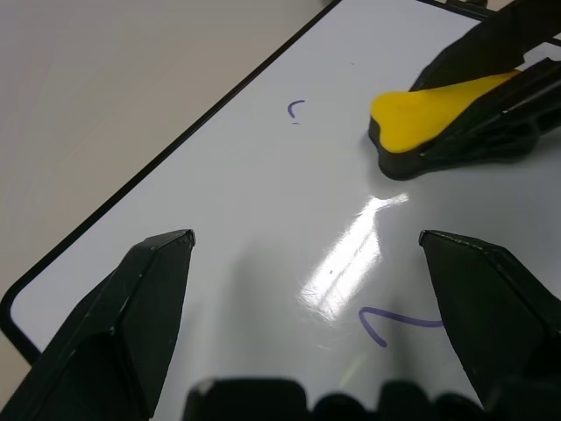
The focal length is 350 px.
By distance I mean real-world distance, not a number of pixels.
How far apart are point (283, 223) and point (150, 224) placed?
0.06 metres

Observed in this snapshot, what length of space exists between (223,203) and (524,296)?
0.367 ft

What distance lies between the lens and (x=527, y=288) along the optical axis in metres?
0.07

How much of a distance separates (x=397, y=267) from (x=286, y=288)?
44 millimetres

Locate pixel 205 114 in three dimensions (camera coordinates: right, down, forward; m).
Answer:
(-0.039, -0.051, 0.180)

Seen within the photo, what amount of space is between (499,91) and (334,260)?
0.283 feet

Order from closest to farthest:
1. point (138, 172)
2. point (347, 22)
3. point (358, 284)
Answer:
1. point (358, 284)
2. point (138, 172)
3. point (347, 22)

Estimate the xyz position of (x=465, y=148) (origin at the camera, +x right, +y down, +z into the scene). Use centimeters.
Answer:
(7.3, -2.5, 13.6)

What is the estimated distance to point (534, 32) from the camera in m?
0.14

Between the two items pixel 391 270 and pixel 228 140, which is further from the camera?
pixel 228 140

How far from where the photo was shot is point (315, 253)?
13.7cm

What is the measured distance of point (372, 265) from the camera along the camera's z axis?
133 millimetres

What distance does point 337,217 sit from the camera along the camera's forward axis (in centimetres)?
14.5

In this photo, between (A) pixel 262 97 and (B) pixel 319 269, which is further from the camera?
(A) pixel 262 97

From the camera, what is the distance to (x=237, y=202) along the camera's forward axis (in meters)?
0.15

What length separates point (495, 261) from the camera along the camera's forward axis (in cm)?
7.2

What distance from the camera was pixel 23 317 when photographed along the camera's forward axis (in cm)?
12.3

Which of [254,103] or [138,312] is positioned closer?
[138,312]

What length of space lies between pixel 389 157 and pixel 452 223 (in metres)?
0.04

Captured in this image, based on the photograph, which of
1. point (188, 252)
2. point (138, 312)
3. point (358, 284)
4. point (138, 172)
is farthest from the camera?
point (138, 172)

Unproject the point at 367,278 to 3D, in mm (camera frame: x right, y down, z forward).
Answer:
(33, 25, 130)

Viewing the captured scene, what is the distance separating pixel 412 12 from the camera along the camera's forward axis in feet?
0.70
